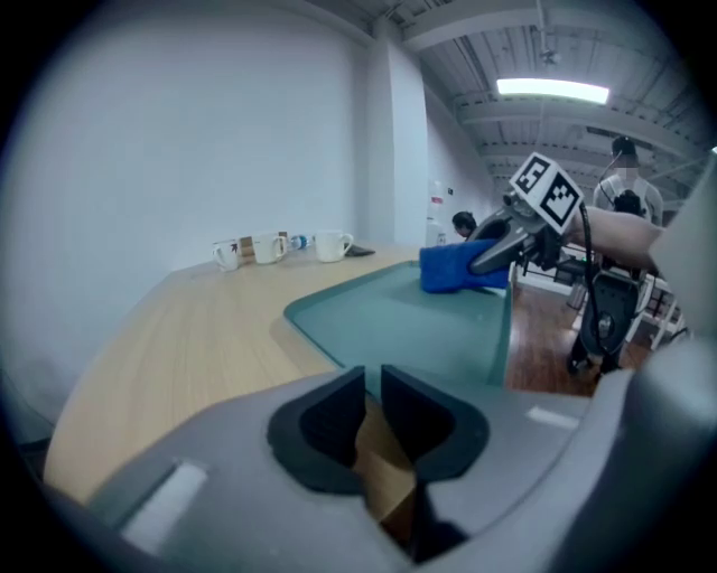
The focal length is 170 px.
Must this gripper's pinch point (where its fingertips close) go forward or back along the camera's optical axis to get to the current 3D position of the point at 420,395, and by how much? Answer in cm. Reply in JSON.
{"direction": "back", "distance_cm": 3.9}

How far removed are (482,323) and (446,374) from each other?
0.09m

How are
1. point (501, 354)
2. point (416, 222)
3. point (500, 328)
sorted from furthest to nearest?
1. point (416, 222)
2. point (500, 328)
3. point (501, 354)

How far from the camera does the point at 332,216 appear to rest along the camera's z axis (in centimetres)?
107.2

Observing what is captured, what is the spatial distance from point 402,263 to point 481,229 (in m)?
0.20

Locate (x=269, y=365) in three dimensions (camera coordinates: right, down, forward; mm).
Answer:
(-85, 74, 133)

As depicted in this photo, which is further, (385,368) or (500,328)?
(500,328)

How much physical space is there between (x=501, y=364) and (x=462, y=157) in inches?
139.89

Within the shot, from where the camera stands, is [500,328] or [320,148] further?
[320,148]

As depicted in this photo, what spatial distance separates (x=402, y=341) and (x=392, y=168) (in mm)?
1214

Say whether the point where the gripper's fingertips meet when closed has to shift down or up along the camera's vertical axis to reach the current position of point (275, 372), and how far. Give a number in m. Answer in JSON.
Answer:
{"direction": "down", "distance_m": 0.023}

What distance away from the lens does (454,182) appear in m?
2.28

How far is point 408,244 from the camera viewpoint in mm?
1299

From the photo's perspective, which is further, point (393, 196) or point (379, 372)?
point (393, 196)

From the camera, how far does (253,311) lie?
8.85 inches

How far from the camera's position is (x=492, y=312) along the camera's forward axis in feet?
0.63

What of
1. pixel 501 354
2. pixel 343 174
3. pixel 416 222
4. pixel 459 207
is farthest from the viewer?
pixel 459 207

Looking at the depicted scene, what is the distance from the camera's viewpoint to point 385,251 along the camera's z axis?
63.5 cm

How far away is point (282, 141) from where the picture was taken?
72.0cm

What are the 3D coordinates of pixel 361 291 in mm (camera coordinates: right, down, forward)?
(-4, 12, 284)

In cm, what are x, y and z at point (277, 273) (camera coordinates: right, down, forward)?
(-22.0, -2.7, 40.2)

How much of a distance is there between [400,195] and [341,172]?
440 millimetres

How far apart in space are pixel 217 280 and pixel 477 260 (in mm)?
577

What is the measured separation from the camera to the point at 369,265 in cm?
44.8

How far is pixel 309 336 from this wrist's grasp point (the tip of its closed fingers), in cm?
9.0

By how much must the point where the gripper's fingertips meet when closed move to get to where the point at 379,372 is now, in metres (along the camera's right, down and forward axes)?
(0.005, 0.022, 0.025)

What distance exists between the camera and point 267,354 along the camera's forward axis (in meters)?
0.15
